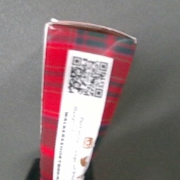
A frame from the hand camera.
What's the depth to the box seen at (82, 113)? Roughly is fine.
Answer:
5 in
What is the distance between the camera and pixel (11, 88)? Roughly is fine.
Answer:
9 in
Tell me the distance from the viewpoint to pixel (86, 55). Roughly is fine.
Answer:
4 in
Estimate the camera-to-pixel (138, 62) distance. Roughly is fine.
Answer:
9 in
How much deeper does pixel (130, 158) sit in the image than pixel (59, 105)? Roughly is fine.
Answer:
5 in
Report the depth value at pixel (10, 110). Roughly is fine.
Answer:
9 in
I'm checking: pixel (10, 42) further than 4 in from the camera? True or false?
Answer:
True
